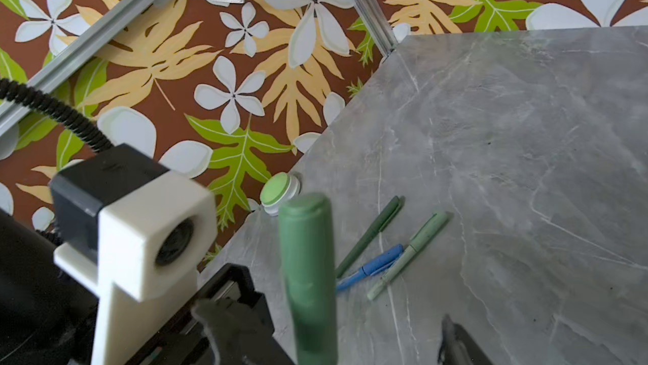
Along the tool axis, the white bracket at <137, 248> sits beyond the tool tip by 21 mm.
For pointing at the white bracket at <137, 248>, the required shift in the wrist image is up.
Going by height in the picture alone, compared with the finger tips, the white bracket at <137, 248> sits higher.
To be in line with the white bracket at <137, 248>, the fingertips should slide 61 mm left.
